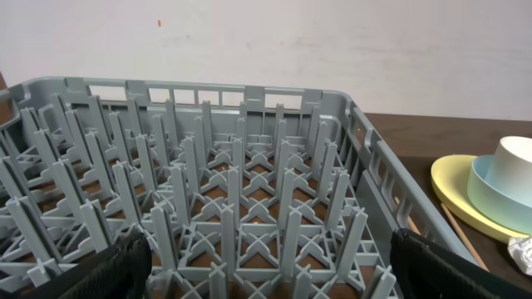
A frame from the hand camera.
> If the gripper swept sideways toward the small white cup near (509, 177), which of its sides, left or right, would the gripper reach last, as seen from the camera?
right
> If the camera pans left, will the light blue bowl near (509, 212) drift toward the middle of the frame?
no
